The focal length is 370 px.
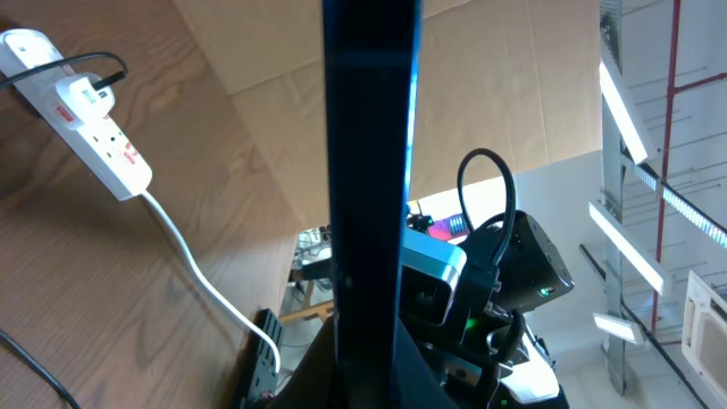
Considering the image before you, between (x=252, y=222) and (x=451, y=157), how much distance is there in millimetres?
491

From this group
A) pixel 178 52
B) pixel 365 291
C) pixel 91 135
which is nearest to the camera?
pixel 365 291

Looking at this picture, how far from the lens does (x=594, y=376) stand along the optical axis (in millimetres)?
4588

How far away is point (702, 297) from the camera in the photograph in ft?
9.179

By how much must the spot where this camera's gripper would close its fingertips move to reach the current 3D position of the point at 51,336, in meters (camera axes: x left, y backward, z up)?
(0.305, -0.259, -0.094)

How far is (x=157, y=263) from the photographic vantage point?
0.507 meters

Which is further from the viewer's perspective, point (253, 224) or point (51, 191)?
point (253, 224)

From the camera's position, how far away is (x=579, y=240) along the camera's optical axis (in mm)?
3992

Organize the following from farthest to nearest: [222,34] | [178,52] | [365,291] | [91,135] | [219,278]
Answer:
[222,34] > [178,52] > [219,278] > [91,135] > [365,291]

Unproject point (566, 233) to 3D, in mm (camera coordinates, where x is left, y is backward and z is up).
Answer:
(-2153, -3951, -302)

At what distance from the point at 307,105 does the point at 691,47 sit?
11.015 ft

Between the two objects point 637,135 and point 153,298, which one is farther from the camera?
point 637,135

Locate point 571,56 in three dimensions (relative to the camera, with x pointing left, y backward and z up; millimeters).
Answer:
(-420, -747, 305)

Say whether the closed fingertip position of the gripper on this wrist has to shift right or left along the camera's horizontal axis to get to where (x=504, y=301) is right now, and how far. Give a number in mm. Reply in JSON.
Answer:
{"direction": "right", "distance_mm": 100}

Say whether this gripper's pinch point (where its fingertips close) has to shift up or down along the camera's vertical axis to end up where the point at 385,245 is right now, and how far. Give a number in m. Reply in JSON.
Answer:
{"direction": "up", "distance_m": 0.028}

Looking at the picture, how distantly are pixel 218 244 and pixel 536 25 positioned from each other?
73.5 cm

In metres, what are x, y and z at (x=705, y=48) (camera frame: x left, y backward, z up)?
(-2.560, -2.758, 1.184)

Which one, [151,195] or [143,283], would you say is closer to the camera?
[143,283]

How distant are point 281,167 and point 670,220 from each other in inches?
167.96

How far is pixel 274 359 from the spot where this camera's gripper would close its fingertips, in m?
0.645

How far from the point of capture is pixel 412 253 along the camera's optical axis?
177 millimetres

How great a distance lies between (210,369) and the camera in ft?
1.788

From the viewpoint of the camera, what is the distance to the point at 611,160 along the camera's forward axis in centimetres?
344.7

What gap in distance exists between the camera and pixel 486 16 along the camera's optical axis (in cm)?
71.8

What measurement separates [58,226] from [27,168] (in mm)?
66

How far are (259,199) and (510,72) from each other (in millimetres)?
618

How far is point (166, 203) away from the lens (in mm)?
558
